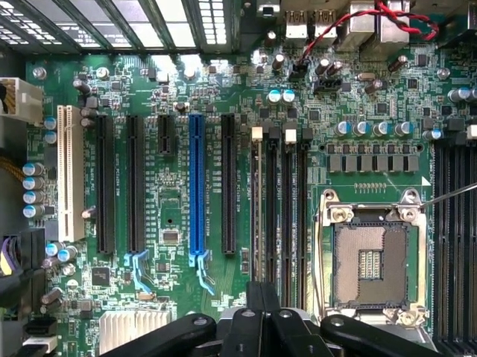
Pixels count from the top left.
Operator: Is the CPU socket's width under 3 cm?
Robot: nope
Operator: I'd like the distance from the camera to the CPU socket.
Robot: 19.9 cm
